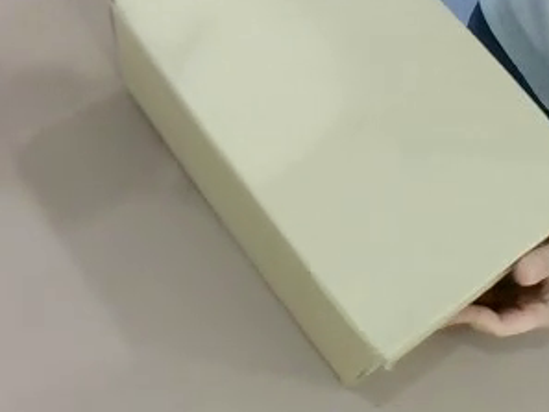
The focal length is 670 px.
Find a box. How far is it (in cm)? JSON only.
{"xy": [374, 161], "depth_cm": 44.4}
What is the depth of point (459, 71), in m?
0.485
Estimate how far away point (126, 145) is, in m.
0.556
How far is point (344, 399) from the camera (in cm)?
49.8
